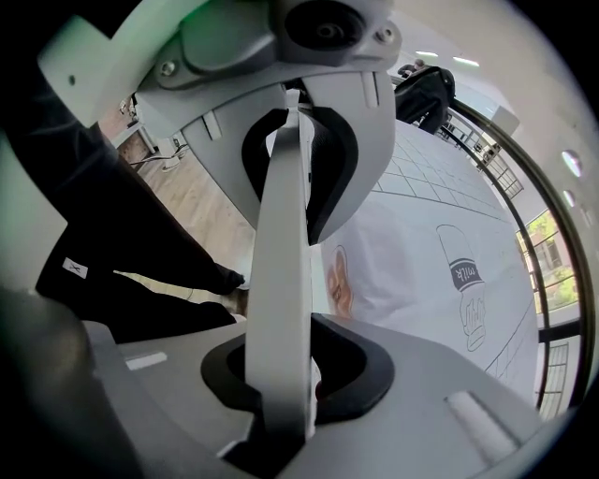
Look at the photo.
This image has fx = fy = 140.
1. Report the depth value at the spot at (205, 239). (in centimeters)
Close to 95.1 centimeters.
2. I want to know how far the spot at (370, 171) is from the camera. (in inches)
2.5 inches or so.
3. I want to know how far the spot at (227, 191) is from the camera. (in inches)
Maybe 2.8 inches.
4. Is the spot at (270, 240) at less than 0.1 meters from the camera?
Yes
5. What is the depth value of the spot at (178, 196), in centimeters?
115.1 centimeters.
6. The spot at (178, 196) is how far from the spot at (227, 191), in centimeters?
That's roughly 168.3 centimeters.
